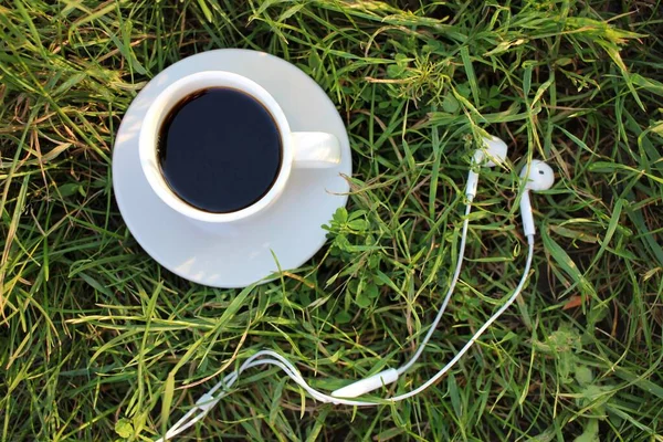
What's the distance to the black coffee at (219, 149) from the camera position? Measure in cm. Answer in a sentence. Measured from the camera, the black coffee at (219, 149) is 48.2 centimetres away.
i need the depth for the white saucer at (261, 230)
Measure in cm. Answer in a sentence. The white saucer at (261, 230) has a depth from the camera of 49.8 centimetres.
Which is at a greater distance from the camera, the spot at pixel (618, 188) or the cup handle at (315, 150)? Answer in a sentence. Of the spot at pixel (618, 188) and the cup handle at (315, 150), the one farther from the camera is the spot at pixel (618, 188).
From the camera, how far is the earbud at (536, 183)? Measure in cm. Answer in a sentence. The earbud at (536, 183) sits 51.9 centimetres from the camera.
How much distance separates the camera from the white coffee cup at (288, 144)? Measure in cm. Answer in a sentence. The depth of the white coffee cup at (288, 144) is 45.9 centimetres.
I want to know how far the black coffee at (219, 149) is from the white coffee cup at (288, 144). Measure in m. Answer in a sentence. The Euclidean distance from the black coffee at (219, 149) to the white coffee cup at (288, 144) measures 0.042 metres.
